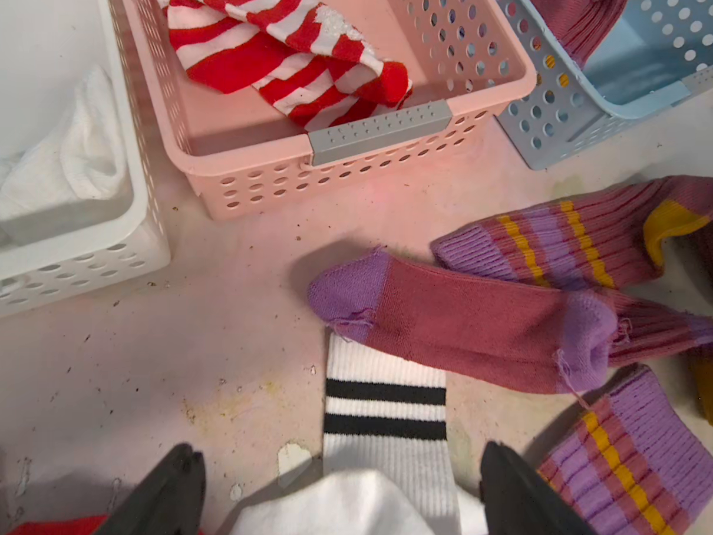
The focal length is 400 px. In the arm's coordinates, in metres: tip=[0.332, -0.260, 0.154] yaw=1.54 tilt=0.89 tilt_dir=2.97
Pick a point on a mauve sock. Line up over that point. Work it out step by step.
Mauve sock: at (527, 338)
Spot straight below the gripper: (300, 425)
Offset right in the image ≈ 0.131 m
Offset up in the image ≈ 0.043 m
Image right, in the arm's axes = (cos(yaw), sin(yaw)) = (cos(1.54), sin(1.54)) = (0.031, 1.000)
Image up, in the arm's axes = (-sin(yaw), cos(yaw)) = (-1.000, 0.031)
Move = offset right · image right + offset up · image up = 0.131 · (0.031, 1.000) + 0.043 · (-1.000, 0.031) = (-0.039, 0.132) m
Goal = tip + move = (0.332, -0.260) + (-0.039, 0.132) = (0.293, -0.128) m
Length of the move = √((-0.039)² + 0.132²) = 0.138 m
Already lined up (within 0.02 m)? 0.138 ≥ 0.02, so no
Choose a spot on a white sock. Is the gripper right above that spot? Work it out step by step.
White sock: at (385, 395)
Spot straight below the gripper: (300, 425)
Offset right in the image ≈ 0.049 m
Offset up in the image ≈ 0.015 m
Image right, in the arm's axes = (cos(yaw), sin(yaw)) = (cos(1.54), sin(1.54)) = (0.031, 1.000)
Image up, in the arm's axes = (-sin(yaw), cos(yaw)) = (-1.000, 0.031)
Move = offset right · image right + offset up · image up = 0.049 · (0.031, 1.000) + 0.015 · (-1.000, 0.031) = (-0.013, 0.049) m
Goal = tip + move = (0.332, -0.260) + (-0.013, 0.049) = (0.319, -0.211) m
Length of the move = √((-0.013)² + 0.049²) = 0.051 m
Lined up (within 0.02 m)? 0.051 ≥ 0.02, so no
